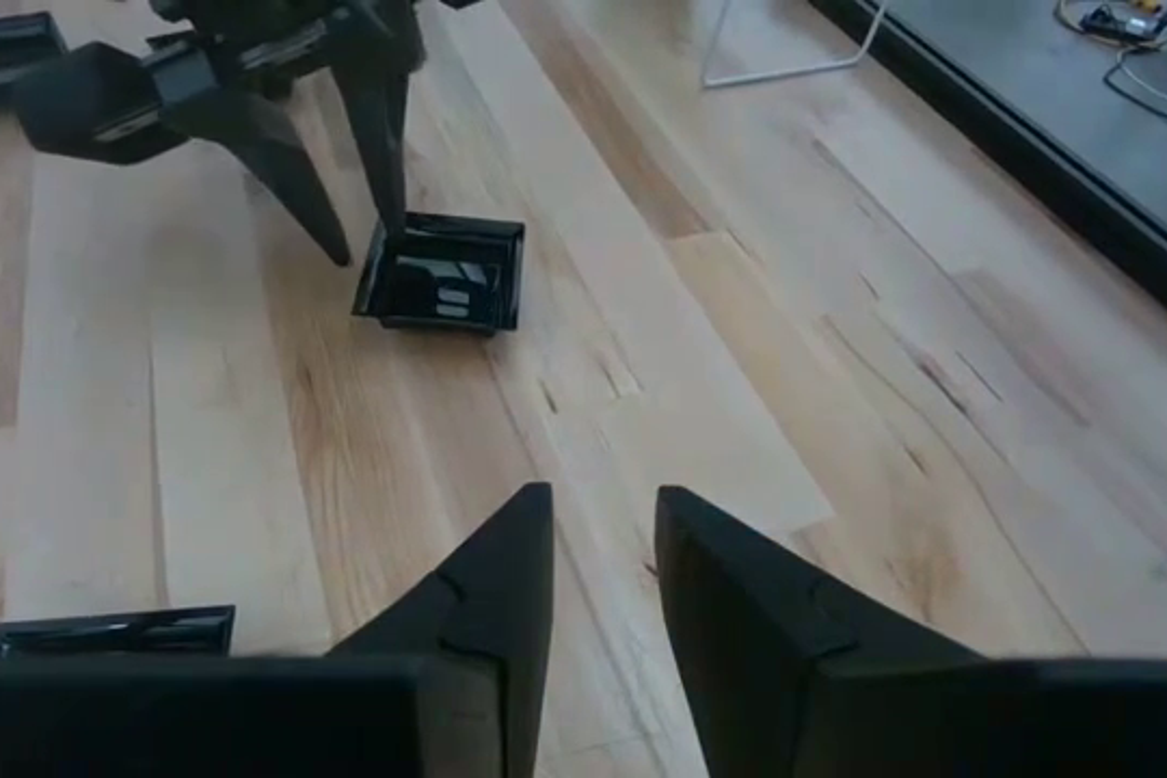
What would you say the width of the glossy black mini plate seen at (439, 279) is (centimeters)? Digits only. 6.3
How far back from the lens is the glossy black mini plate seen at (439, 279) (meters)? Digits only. 0.292
